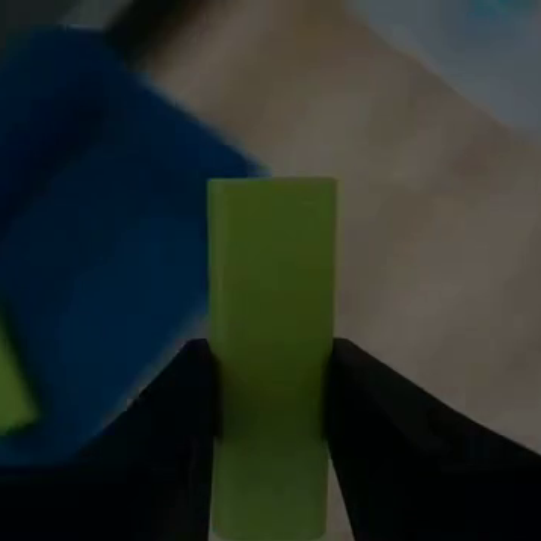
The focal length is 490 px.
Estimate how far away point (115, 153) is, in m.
0.256
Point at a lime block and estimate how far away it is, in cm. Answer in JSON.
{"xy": [269, 333], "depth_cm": 8.9}
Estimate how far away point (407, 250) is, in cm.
23.9
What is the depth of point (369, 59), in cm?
25.2
